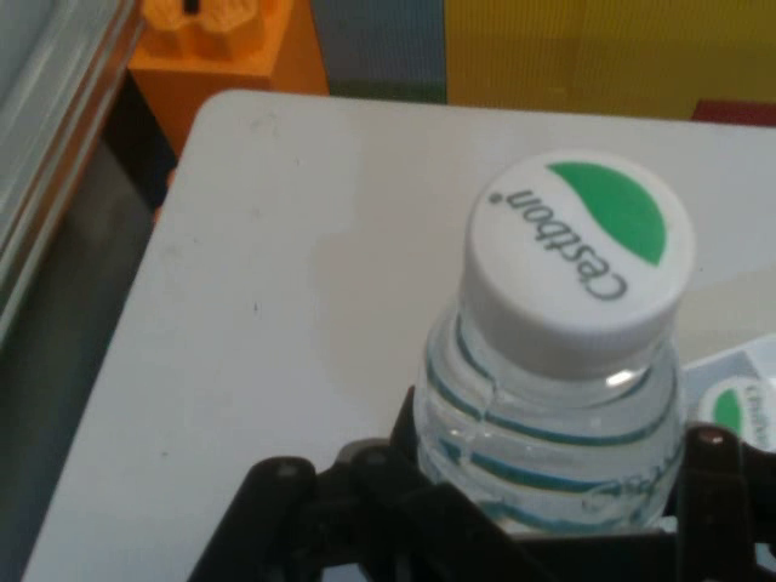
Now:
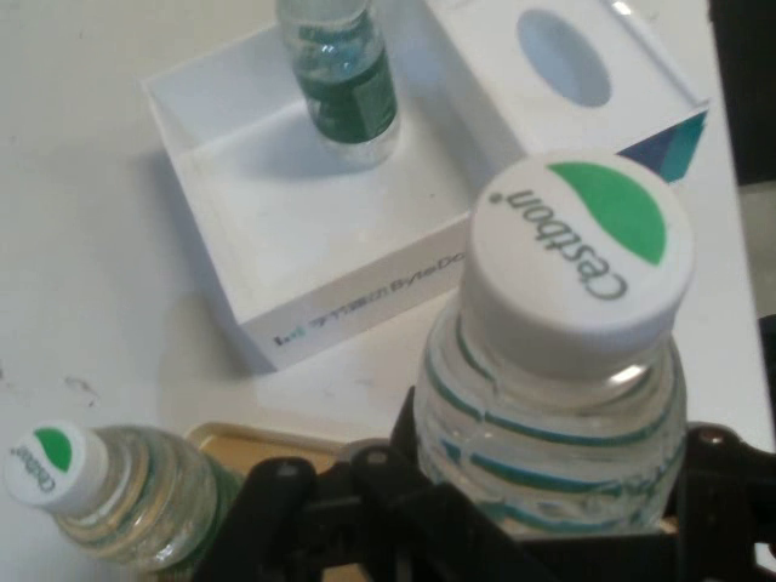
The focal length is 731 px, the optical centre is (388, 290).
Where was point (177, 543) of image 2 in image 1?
out of view
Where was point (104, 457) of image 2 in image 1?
out of view
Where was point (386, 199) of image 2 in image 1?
out of view
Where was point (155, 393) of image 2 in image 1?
out of view
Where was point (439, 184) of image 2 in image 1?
out of view
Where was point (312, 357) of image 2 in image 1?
out of view
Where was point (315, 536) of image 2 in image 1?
moved
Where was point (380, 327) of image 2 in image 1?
out of view
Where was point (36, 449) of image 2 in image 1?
out of view
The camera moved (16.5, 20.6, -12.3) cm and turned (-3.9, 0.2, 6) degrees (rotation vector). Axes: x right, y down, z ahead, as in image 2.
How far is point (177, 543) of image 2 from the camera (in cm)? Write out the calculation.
Same point in image 1: out of view, so can't triangulate
Estimated depth ≈ 31.0 cm
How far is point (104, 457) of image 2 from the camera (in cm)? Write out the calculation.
Same point in image 1: out of view, so can't triangulate
Estimated depth ≈ 27.4 cm
